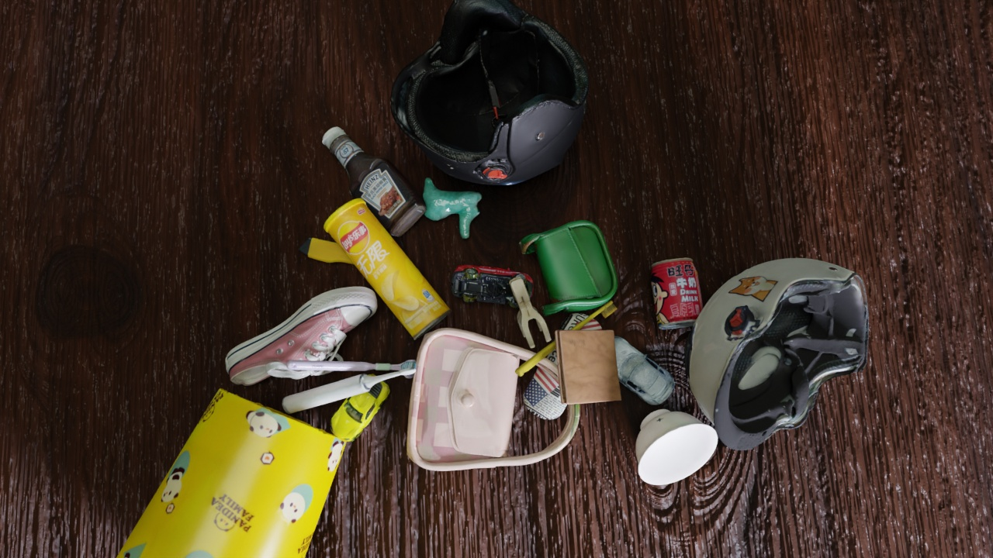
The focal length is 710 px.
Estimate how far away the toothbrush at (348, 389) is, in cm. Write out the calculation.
Edges: (283, 399), (416, 364)
True size across the line of sight ≈ 19.2 cm
Size in the image = sqrt((416 - 283)^2 + (399 - 364)^2) = 138 px
Distance = focal length * true size / size in the image = 710 * 19.2 / 138 = 98.8 cm
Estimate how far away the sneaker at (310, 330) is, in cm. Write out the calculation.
Edges: (230, 381), (373, 291)
True size across the line of sight ≈ 24.0 cm
Size in the image = sqrt((373 - 230)^2 + (381 - 291)^2) = 169 px
Distance = focal length * true size / size in the image = 710 * 24.0 / 169 = 100.8 cm
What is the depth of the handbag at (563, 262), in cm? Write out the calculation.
Edges: (558, 226), (588, 310)
True size across the line of sight ≈ 12.8 cm
Size in the image = sqrt((588 - 558)^2 + (310 - 226)^2) = 89 px
Distance = focal length * true size / size in the image = 710 * 12.8 / 89 = 102.1 cm
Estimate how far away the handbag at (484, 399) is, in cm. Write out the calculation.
Edges: (409, 408), (580, 408)
True size across the line of sight ≈ 23.6 cm
Size in the image = 580 - 409 = 171 px
Distance = focal length * true size / size in the image = 710 * 23.6 / 171 = 98.0 cm
